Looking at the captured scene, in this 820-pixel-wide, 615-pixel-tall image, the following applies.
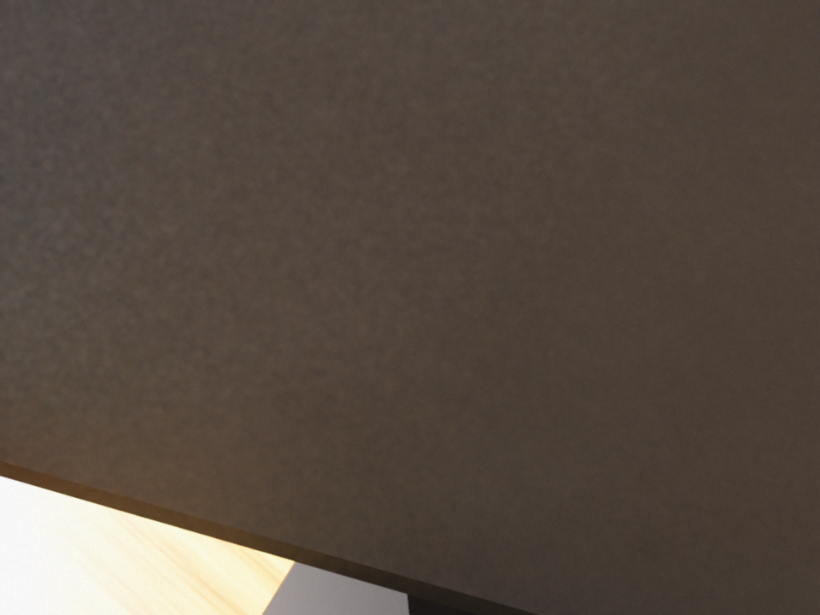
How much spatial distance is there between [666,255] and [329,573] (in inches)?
12.57

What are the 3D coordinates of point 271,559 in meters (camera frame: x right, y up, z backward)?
(-0.066, -0.119, -0.773)

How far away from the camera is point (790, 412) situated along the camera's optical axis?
50.4 centimetres

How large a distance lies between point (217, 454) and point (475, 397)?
12.7 centimetres

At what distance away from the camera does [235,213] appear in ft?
1.80

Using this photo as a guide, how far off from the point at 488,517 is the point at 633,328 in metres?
0.12

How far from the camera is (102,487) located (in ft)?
2.23

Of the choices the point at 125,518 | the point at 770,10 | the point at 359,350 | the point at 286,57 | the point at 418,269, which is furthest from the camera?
the point at 125,518

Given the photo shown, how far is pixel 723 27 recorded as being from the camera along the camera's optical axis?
431 millimetres

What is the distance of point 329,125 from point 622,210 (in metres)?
0.10

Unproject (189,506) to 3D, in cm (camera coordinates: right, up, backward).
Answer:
(-9.0, -8.1, -66.4)

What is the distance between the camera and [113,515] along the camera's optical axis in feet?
2.63

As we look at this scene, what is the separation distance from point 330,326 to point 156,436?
0.12 m

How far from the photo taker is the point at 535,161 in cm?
48.4

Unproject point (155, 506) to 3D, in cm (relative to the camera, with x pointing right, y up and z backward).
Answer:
(-10.5, -8.2, -67.4)

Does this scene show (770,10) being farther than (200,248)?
No

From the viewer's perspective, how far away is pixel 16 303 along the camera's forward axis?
2.056 feet

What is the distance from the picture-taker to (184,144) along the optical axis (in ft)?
1.76

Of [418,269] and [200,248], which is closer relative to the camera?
[418,269]

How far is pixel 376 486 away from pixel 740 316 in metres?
0.17

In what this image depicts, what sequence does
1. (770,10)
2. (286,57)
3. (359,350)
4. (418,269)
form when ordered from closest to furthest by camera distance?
(770,10) < (286,57) < (418,269) < (359,350)

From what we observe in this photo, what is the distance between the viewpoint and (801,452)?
0.51m
